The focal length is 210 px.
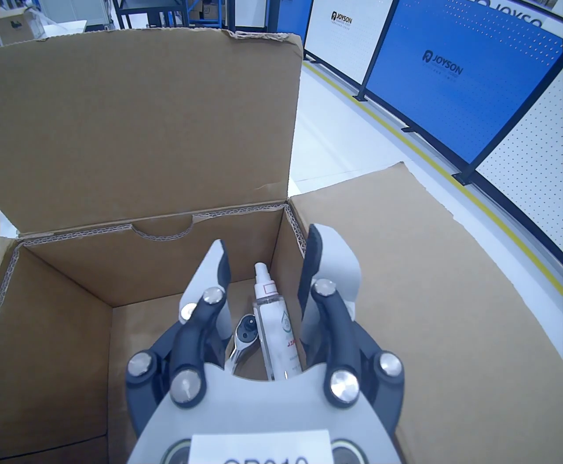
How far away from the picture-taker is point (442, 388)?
11.8 cm

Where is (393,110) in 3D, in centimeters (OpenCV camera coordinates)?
(109.5, -114.1, 197.7)

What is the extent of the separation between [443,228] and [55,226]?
0.31 metres

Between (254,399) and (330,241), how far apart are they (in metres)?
0.07

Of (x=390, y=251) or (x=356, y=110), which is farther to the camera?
(x=356, y=110)

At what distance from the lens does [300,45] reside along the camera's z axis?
0.12m

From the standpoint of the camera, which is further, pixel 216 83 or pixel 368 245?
pixel 368 245

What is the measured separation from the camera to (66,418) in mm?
160

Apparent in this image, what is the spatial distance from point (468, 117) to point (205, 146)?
2.19 meters

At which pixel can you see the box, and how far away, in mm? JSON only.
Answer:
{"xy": [153, 259], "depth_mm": 216}

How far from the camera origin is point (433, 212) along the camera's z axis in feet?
0.60

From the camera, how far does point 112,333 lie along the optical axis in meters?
0.26

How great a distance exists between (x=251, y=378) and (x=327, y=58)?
318.6 centimetres

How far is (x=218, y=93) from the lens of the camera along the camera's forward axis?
12.6 centimetres

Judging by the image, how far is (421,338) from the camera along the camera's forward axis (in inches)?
5.27

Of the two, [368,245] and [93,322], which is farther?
[93,322]

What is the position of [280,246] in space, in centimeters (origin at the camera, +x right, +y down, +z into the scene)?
(0.2, 2.0, 23.7)

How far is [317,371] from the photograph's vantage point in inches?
2.44
